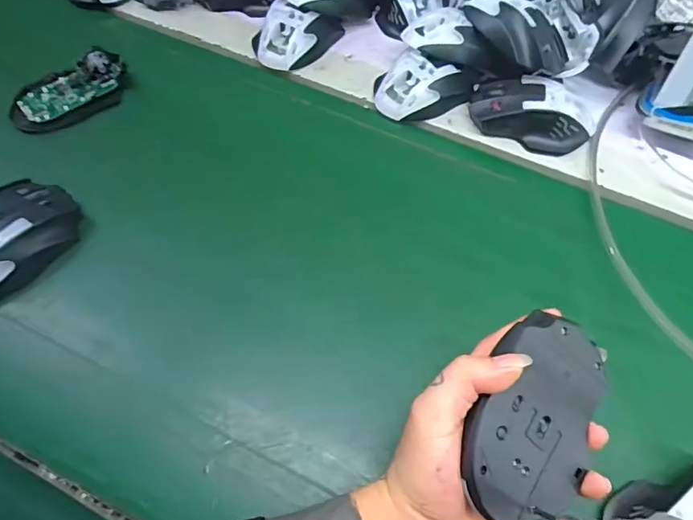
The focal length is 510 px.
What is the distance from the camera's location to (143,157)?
48.9cm

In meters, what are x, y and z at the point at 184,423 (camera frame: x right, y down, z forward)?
(-0.118, 0.119, 0.373)

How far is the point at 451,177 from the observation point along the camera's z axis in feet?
1.513

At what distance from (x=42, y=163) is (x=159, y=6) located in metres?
0.228

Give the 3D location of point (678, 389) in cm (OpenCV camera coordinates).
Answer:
(25.4, 9.9, 39.1)

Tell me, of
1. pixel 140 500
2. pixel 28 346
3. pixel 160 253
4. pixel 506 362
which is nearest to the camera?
pixel 506 362

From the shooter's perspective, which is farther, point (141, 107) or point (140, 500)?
point (141, 107)

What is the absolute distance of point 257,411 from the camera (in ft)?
1.239

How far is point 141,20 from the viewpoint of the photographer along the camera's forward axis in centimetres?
57.1

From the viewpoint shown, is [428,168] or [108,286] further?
[428,168]

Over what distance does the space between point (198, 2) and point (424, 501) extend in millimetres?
559

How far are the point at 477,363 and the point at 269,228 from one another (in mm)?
257

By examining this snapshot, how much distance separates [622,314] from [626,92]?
24.9 cm

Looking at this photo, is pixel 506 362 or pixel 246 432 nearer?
pixel 506 362

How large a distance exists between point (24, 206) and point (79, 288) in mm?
82

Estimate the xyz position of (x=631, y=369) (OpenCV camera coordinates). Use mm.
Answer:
(224, 86, 402)

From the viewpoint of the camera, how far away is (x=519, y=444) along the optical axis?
26.6 centimetres

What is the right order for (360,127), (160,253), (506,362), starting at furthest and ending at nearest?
(360,127) > (160,253) > (506,362)

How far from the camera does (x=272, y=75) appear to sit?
0.530m

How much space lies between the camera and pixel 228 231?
1.515 ft

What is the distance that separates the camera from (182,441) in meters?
0.366

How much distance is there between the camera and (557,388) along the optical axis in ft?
0.921

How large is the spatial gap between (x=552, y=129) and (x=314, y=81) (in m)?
0.238
